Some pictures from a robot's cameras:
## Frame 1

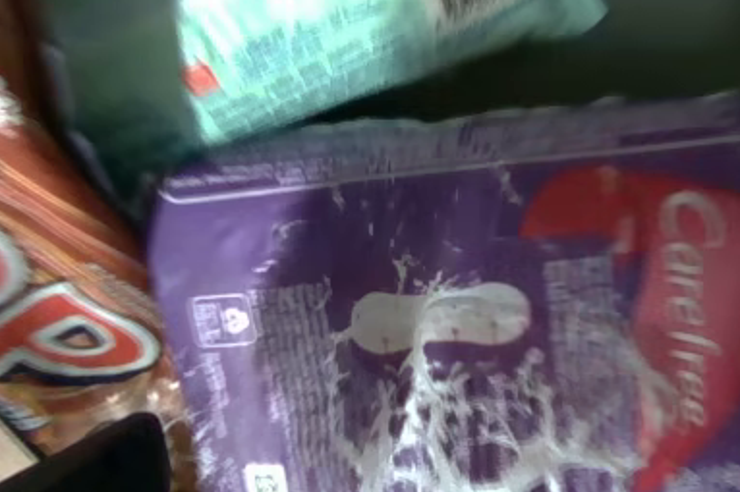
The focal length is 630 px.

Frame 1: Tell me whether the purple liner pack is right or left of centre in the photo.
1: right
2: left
1
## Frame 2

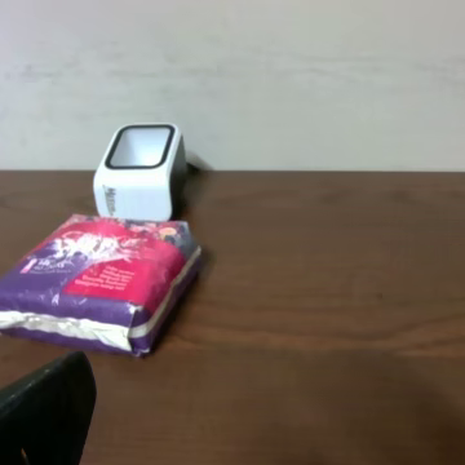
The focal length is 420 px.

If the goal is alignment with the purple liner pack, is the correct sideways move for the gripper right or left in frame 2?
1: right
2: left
2
